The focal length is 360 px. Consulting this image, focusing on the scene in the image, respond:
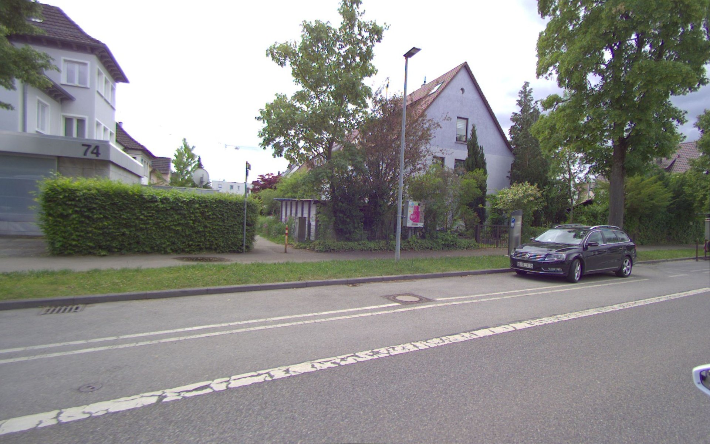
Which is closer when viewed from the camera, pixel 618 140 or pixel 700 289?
pixel 700 289

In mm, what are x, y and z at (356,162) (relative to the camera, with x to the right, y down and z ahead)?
(-33, -2107, 12981)

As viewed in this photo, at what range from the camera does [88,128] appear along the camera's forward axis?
1862 centimetres

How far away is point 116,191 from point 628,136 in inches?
802

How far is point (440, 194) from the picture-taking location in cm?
1582

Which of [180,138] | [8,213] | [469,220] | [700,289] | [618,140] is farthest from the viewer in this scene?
[180,138]

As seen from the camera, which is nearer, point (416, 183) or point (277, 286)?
point (277, 286)

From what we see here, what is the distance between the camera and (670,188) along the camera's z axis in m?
27.7

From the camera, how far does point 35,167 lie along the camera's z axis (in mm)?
12888

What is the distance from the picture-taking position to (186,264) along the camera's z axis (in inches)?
329

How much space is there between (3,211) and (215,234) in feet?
25.6

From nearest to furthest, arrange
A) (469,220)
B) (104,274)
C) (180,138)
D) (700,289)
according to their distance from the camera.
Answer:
(104,274)
(700,289)
(469,220)
(180,138)

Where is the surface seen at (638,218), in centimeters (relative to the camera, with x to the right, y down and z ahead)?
(1948, -43, 2528)

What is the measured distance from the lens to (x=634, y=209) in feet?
82.7

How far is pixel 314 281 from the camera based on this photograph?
799cm

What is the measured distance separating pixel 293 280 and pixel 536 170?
24.6m

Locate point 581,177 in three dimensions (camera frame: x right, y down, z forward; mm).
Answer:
(14082, -2889, 22931)

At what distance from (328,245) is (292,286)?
5885mm

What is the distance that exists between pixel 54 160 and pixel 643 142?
2459cm

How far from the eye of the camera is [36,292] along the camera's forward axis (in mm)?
5768

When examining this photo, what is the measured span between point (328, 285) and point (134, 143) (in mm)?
31076

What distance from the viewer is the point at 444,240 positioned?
53.9 ft
